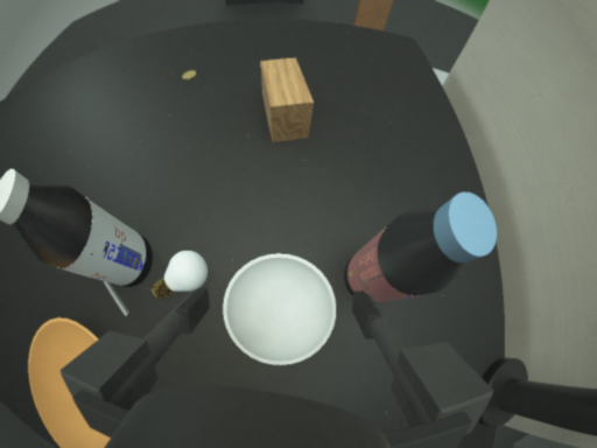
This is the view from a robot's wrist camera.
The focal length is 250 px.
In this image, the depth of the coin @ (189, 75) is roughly 319 mm.
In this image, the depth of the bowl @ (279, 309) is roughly 212 mm.
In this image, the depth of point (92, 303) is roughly 199 mm.
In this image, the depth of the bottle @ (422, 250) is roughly 110 mm.
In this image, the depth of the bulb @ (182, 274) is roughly 187 mm.
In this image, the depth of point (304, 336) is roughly 201 mm.
